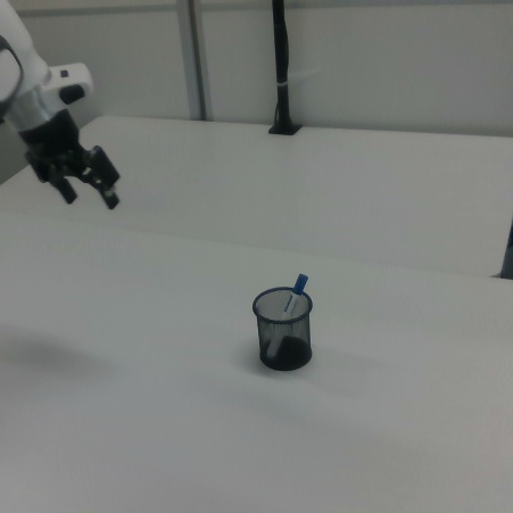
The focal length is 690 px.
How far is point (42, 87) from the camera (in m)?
0.894
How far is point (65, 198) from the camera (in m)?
1.068
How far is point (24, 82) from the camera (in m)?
0.876
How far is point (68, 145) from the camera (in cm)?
95.3
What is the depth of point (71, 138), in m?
0.953
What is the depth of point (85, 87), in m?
0.907
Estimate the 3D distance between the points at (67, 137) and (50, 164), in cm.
6.4
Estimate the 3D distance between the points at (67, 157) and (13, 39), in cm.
18.3
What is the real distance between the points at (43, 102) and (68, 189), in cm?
19.5
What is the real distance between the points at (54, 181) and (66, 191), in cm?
3.2
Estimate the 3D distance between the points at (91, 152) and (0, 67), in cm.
18.3
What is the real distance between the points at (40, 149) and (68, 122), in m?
0.054
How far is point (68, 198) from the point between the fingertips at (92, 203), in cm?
4.4
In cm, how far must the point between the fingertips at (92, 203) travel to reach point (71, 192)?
4.5
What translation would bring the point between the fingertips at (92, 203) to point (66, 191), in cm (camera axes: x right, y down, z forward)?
-4.2, -1.9, 1.2
